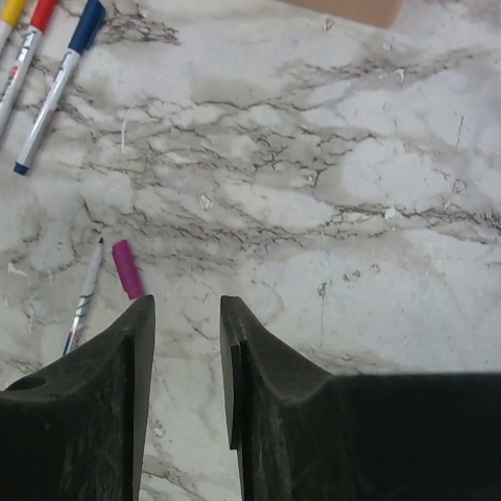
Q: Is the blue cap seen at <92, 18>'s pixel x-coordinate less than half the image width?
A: yes
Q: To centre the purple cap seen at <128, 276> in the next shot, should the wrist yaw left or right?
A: left
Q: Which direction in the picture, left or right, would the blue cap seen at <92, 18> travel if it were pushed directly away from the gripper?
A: left
